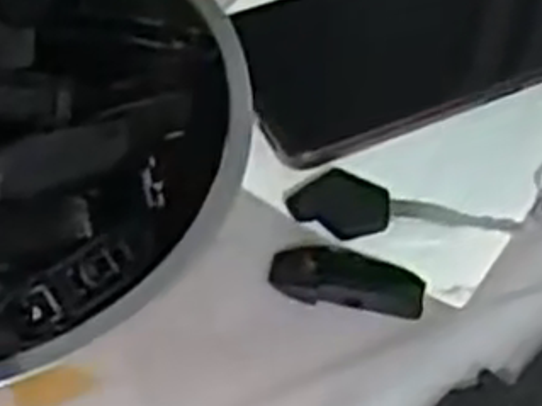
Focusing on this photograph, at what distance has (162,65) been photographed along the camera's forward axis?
1.242 ft

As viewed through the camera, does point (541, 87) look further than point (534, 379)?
Yes

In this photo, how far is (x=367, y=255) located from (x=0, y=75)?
0.138m

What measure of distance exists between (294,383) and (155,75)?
0.108m

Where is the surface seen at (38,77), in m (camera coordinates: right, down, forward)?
(-0.071, -0.039, 0.364)

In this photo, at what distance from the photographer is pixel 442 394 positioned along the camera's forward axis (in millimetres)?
377

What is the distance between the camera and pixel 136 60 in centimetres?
37.6

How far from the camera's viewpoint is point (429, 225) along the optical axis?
42.1 centimetres

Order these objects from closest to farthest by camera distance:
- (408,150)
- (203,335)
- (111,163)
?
1. (111,163)
2. (203,335)
3. (408,150)

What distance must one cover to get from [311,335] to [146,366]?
0.055m

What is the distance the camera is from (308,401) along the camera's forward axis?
37.7 centimetres

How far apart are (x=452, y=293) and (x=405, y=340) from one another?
0.091 feet

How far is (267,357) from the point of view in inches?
15.25

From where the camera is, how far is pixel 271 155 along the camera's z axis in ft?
1.399

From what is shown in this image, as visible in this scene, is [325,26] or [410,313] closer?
[410,313]

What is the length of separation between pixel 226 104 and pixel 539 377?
0.136 meters

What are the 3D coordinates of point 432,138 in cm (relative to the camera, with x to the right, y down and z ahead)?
(6.1, -2.5, 44.3)

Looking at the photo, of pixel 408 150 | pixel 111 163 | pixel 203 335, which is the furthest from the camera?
pixel 408 150

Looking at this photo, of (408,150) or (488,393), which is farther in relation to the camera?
(408,150)

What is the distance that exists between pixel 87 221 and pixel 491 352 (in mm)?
139

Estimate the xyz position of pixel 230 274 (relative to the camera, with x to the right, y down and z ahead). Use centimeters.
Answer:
(-1.4, 2.4, 40.5)

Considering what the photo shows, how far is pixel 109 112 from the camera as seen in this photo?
36.1 centimetres

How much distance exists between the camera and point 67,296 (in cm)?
34.7
